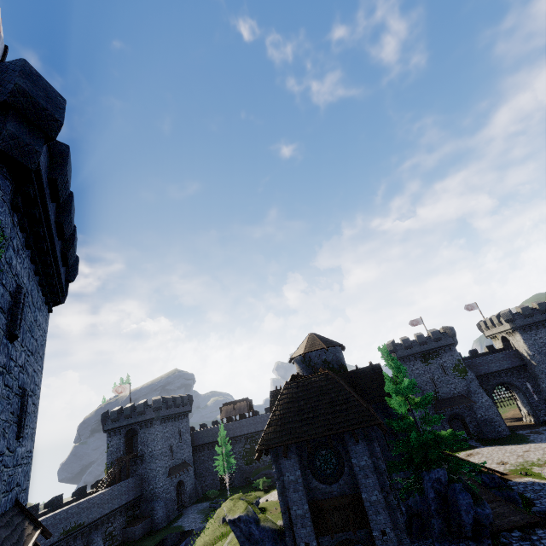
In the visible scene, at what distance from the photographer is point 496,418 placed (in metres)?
42.1

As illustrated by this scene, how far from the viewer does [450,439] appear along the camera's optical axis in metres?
16.0

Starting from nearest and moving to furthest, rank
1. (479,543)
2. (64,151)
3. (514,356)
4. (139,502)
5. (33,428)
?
(64,151), (33,428), (479,543), (139,502), (514,356)

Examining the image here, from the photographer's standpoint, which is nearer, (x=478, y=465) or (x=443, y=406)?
(x=478, y=465)

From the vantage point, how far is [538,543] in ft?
39.7

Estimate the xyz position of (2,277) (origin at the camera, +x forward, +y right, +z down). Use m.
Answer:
(7.13, -7.05, 0.12)

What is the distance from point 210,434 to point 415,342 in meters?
43.7

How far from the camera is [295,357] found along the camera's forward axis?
97.6ft

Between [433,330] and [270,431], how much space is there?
1707 inches

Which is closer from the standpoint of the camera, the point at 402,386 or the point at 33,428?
the point at 33,428

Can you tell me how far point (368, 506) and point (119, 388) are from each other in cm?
4723

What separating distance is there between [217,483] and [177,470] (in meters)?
11.5

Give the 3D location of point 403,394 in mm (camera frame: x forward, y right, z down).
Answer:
(17422, 8303, 7758)

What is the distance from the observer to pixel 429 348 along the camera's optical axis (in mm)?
47938

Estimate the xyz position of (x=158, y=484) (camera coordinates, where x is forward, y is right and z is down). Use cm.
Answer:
(4159, -1748, 3217)

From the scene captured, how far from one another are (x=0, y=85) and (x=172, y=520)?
53.5 meters

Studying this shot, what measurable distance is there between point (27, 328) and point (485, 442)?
55.3 meters

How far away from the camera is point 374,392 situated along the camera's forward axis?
84.7ft

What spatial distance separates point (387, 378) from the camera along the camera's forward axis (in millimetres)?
18469

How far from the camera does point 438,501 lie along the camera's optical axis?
13.4m

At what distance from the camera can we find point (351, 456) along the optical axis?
14492 mm

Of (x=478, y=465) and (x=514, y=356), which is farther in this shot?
(x=514, y=356)

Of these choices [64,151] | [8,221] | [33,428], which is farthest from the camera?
[33,428]
